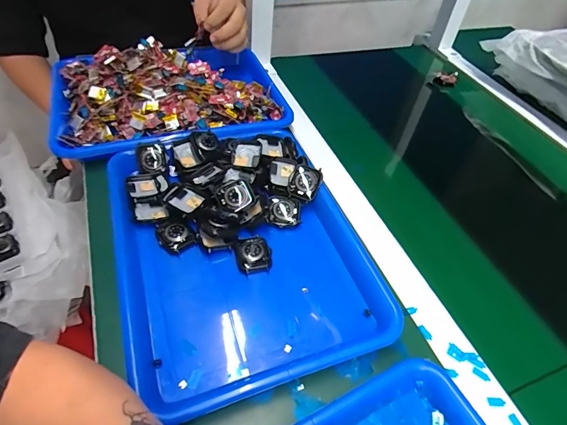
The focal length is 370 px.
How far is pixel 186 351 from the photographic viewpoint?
1.120 feet

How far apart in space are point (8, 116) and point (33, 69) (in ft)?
0.98

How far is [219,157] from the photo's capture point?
1.538 feet

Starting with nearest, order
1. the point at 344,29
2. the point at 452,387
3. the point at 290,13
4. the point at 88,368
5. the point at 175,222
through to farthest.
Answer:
the point at 88,368
the point at 452,387
the point at 175,222
the point at 290,13
the point at 344,29

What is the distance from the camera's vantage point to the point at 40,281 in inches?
22.16

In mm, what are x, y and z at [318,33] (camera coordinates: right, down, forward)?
(129, -662, 1368)

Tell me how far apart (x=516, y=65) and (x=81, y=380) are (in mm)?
813

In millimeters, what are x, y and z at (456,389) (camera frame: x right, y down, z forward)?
(146, 150, 314)

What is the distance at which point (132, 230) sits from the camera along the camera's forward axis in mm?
422

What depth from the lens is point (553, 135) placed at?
63.8 centimetres

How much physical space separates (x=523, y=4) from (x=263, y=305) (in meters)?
1.88

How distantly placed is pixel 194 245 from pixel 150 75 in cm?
28.2

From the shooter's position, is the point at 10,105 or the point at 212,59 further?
the point at 10,105

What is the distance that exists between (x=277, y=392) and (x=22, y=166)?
2.071 ft

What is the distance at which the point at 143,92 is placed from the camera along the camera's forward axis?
51.5cm

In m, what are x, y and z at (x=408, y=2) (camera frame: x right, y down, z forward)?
(0.457, -0.767, 1.352)

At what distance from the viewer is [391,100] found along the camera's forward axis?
0.93 meters

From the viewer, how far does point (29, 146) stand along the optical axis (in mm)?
1183

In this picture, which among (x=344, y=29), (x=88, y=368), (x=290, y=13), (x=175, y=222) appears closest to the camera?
(x=88, y=368)

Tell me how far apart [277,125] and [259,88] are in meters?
0.09

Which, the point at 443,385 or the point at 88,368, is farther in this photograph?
the point at 443,385

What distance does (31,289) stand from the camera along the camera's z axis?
1.825 feet
